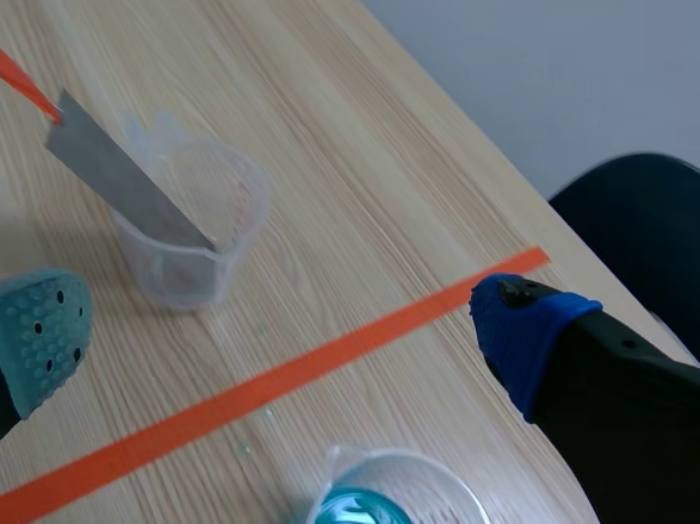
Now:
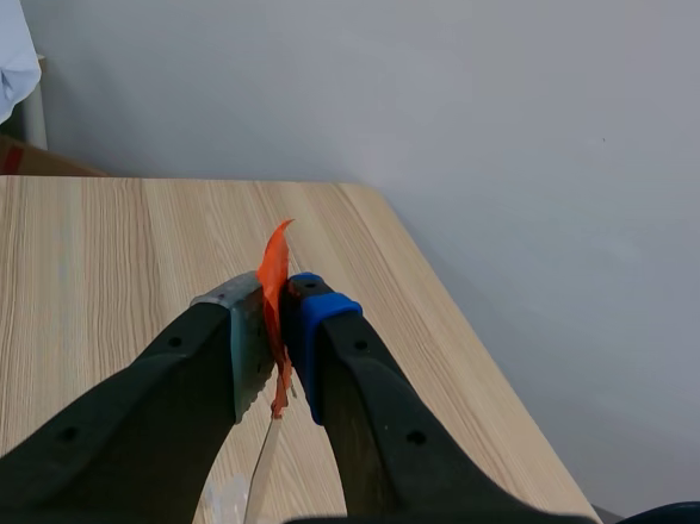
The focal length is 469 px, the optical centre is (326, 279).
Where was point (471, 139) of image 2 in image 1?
out of view
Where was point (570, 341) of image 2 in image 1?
[501, 93]
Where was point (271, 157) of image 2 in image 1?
out of view
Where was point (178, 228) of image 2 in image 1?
out of view
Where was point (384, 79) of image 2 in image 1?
out of view
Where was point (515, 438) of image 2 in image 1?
[452, 128]
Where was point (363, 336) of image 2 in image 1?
on the gripper
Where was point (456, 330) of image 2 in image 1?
[384, 44]
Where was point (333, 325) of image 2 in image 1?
on the gripper
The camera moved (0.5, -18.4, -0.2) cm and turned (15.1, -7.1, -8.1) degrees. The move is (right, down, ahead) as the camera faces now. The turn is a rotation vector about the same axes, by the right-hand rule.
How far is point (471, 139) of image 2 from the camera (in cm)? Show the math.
Match in image 1: out of view, so can't triangulate
Depth ≈ 70.8 cm
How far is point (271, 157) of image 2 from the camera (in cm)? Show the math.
Match in image 1: out of view, so can't triangulate
Depth ≈ 81.2 cm
